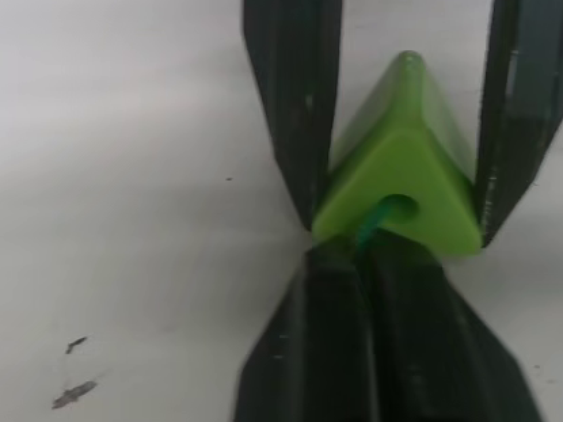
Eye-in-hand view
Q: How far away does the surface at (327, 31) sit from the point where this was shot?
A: about 9 centimeters
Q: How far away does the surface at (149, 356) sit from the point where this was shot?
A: about 10 centimeters
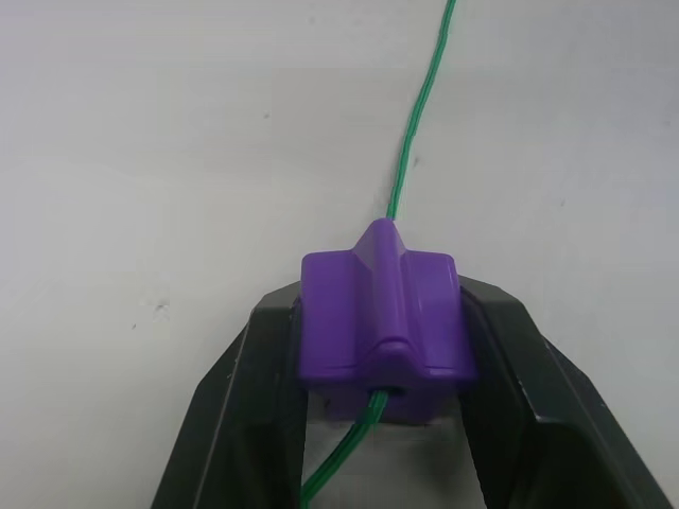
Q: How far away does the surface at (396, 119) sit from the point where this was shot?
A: about 13 centimeters
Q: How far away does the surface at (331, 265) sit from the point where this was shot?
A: about 8 centimeters
